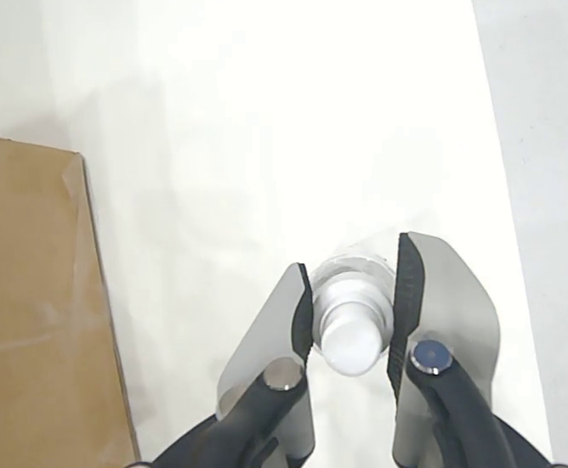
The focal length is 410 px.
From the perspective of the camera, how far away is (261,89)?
0.26m

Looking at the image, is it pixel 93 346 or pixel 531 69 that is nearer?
pixel 93 346

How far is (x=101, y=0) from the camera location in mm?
304

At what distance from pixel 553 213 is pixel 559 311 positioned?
0.595 feet

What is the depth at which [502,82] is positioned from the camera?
2.311 ft

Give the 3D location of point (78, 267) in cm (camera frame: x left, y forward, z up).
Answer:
(13.2, 29.6, -2.4)

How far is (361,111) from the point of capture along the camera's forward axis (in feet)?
0.77

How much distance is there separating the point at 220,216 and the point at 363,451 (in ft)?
0.56

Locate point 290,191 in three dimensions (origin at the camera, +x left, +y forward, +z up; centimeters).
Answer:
(-0.3, 25.3, 2.2)

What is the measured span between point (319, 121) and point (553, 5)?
721 millimetres

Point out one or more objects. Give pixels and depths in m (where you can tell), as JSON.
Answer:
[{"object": "white desk", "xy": [315, 53], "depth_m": 0.243}, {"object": "white cap", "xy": [349, 338]}]

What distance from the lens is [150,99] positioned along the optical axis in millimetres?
291

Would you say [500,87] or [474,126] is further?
[500,87]

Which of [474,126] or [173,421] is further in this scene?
[173,421]

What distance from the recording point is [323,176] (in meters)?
0.24

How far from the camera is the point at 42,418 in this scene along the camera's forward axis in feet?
0.85

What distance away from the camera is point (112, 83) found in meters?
0.30

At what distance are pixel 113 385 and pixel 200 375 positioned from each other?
0.07m
